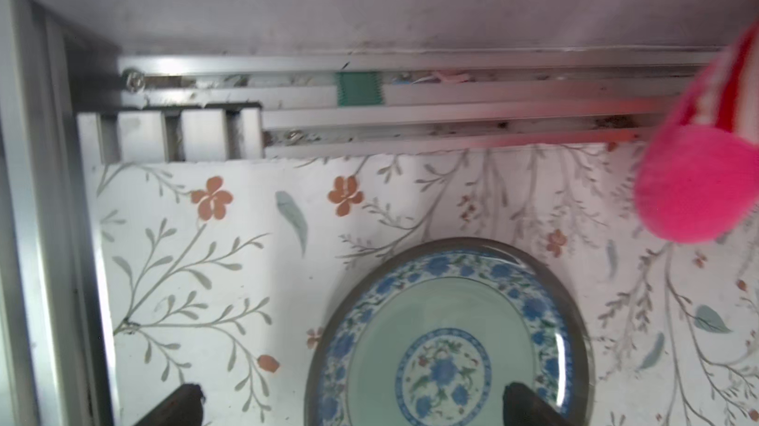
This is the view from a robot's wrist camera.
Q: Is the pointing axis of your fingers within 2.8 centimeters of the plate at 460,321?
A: no
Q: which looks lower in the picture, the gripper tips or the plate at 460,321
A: the gripper tips
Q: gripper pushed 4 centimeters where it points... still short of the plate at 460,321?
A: yes
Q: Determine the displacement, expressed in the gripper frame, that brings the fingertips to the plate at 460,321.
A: right 4.9 centimeters, then down 3.0 centimeters, then forward 6.3 centimeters
